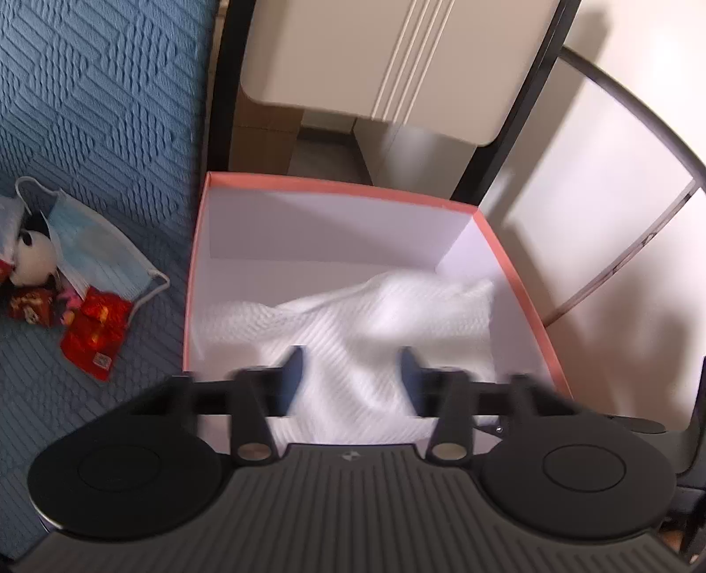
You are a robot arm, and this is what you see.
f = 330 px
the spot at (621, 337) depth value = 0.305 metres.
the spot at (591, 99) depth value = 0.330 metres.
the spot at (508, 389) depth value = 0.088 metres.
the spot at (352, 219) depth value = 0.356 metres.
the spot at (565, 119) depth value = 0.382 metres.
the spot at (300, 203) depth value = 0.321 metres.
